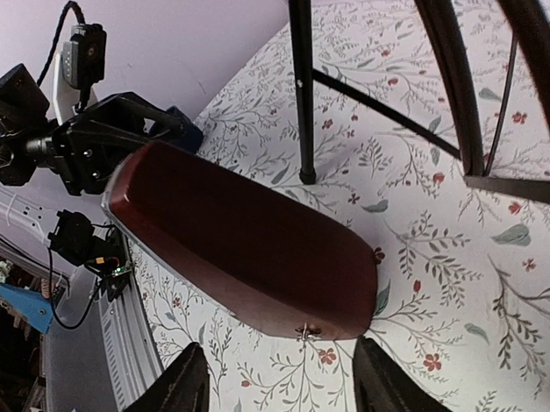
what depth is point (509, 54) at
Measure in cm. Leave out the unit.

24.5

what depth is point (418, 131) at
Measure in cm. Leave out the unit.

20.7

what depth is point (157, 182) at
Measure in cm. Leave out the unit.

13.3

what depth is point (226, 111) at
Measure in cm. Leave out the unit.

58.5

what depth is point (307, 156) at
Measure in cm. Leave out the unit.

28.7

what depth is point (190, 282) at
Measure in cm. Leave out the unit.

17.9

Give me the depth of point (452, 69). Measure in cm. Leave out the unit.

13.2

